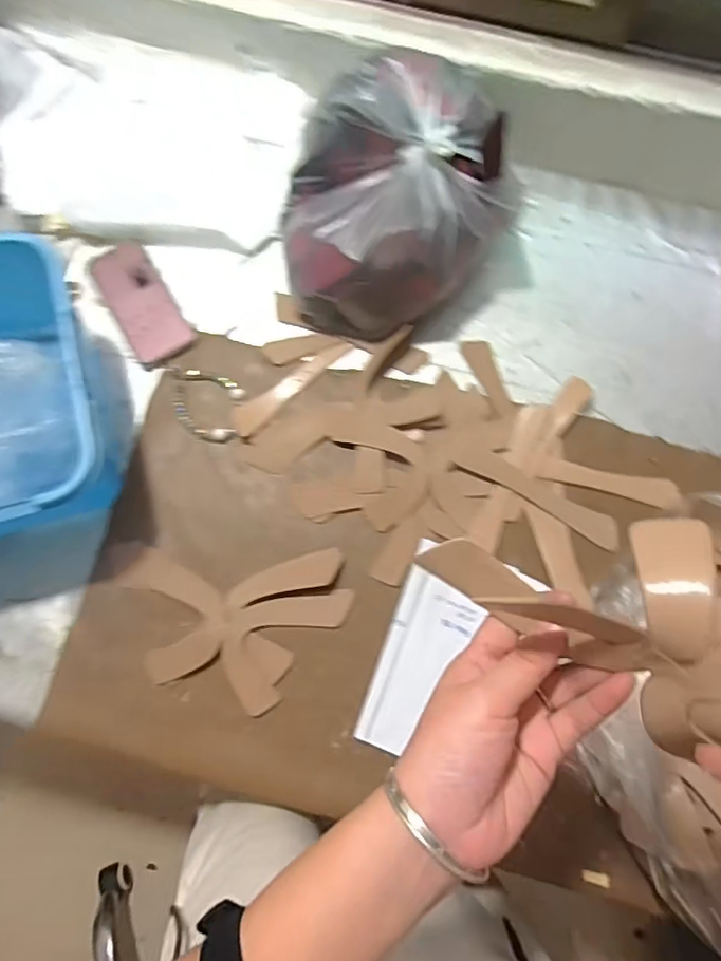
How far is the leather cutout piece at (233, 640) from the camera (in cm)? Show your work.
Edges: (113, 575), (338, 575)
Actual size across the line of sight ≈ 22.8 cm
Size in pixels = 338 - 113 = 225 px
Focal length ≈ 590 px
Distance from the camera = focal length × actual size / size in pixels = 590 × 22.8 / 225 = 59.8 cm
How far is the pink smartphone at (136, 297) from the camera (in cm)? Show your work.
Edges: (109, 249), (174, 357)
Actual size across the line of sight ≈ 14.7 cm
Size in pixels = √((174 - 109)² + (357 - 249)²) = 126 px
Distance from the camera = focal length × actual size / size in pixels = 590 × 14.7 / 126 = 68.8 cm
